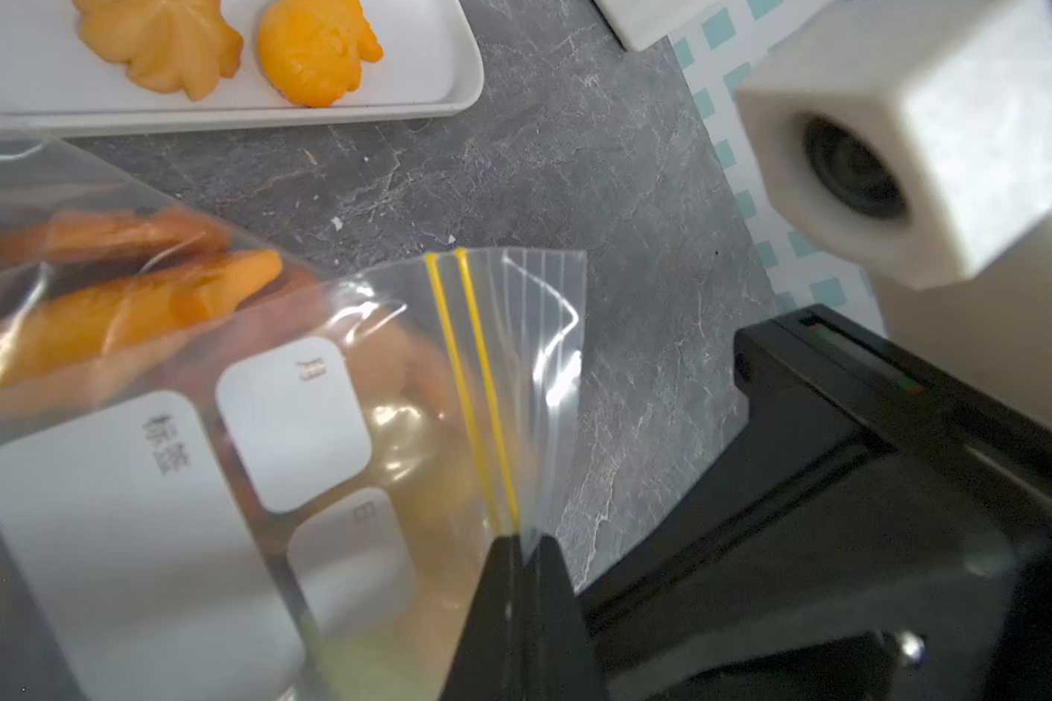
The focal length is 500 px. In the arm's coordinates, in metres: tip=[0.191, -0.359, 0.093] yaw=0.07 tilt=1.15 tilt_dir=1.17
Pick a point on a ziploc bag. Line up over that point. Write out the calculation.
Ziploc bag: at (167, 539)
Spot straight below the gripper: (324, 564)
Offset right in the picture ≈ -0.052 m
Offset up in the picture ≈ 0.004 m
Picture right, in the arm's axes = (cos(yaw), sin(yaw)) = (cos(0.07), sin(0.07)) = (0.998, 0.070)
Picture up, in the arm's axes = (-sin(yaw), cos(yaw)) = (-0.070, 0.998)
Move = offset right * picture right + offset up * picture up = -0.052 * (0.998, 0.070) + 0.004 * (-0.070, 0.998) = (-0.052, 0.000) m
New position = tip + move = (0.191, -0.359) + (-0.052, 0.000) = (0.139, -0.359) m
Distance to move = sqrt((-0.052)^2 + 0.000^2) = 0.052 m
Lined up before the move (within 0.02 m)? 0.052 >= 0.02, so no
